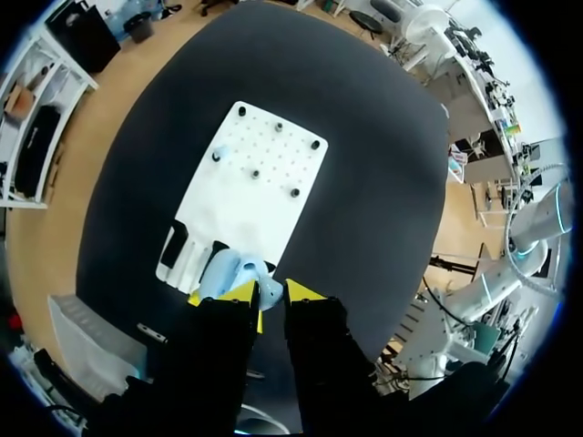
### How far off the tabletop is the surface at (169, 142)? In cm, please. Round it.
0 cm

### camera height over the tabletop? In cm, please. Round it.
27 cm

